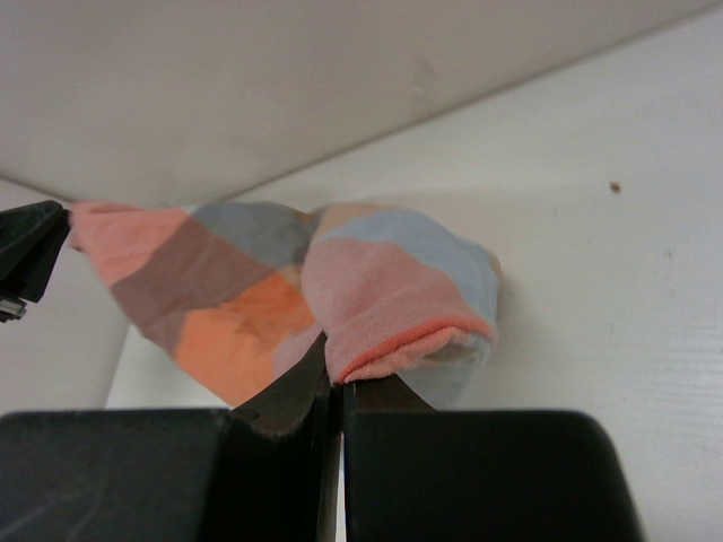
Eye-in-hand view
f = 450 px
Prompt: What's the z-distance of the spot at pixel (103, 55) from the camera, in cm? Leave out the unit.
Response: 36.7

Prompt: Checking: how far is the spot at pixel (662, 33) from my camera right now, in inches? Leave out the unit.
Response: 10.4

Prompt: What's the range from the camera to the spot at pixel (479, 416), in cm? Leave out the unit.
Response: 3.3

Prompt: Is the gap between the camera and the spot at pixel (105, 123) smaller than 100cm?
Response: yes

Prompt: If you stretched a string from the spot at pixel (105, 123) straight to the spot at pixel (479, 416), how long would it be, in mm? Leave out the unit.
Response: 540

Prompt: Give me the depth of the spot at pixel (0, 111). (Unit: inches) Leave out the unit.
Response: 18.5

